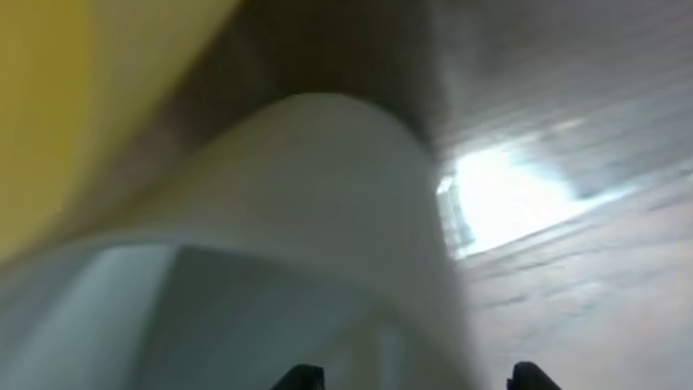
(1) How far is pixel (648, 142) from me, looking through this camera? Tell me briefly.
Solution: From the viewpoint of this photo, pixel (648, 142) is 13.6 centimetres away.
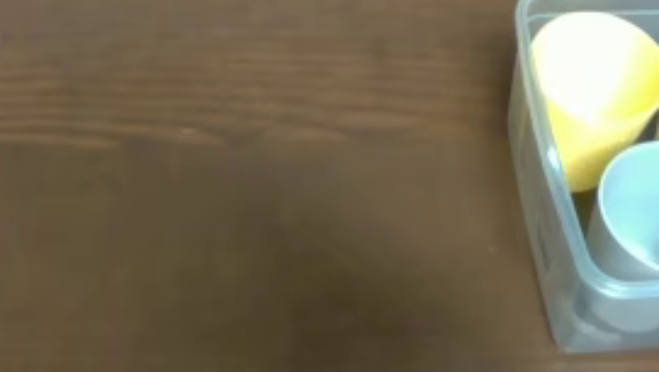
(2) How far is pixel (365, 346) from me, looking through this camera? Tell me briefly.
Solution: From the viewpoint of this photo, pixel (365, 346) is 41.0 centimetres away.
